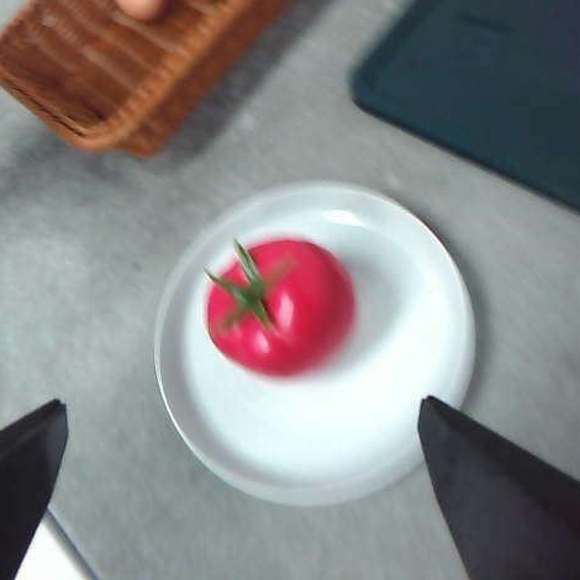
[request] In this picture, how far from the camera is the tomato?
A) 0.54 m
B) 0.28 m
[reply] B
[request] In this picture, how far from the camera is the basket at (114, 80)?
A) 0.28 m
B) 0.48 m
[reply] B
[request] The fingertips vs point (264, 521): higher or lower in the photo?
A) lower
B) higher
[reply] B
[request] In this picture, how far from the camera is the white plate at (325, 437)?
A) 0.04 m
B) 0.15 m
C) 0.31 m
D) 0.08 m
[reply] C
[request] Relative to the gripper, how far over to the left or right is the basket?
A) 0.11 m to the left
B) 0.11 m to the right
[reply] A
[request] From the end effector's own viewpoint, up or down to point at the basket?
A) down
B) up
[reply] B
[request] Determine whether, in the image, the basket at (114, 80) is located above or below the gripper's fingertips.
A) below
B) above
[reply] B
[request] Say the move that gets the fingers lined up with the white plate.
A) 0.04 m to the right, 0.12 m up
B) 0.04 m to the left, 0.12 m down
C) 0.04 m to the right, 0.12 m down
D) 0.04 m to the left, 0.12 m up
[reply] C
